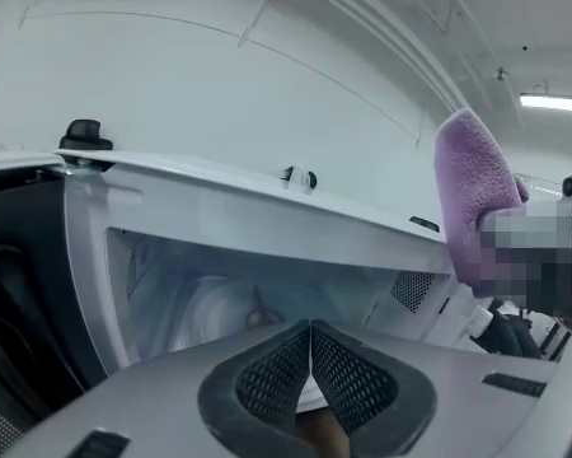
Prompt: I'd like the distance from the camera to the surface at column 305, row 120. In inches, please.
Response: 68.1 inches

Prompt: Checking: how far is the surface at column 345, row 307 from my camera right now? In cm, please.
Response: 32.4 centimetres

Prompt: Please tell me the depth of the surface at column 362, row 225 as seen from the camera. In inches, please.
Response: 4.1 inches

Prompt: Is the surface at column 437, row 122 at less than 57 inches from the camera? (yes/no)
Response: no

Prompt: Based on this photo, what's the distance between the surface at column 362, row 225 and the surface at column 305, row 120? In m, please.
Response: 1.949 metres

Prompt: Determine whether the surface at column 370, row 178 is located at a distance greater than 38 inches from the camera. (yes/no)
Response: yes

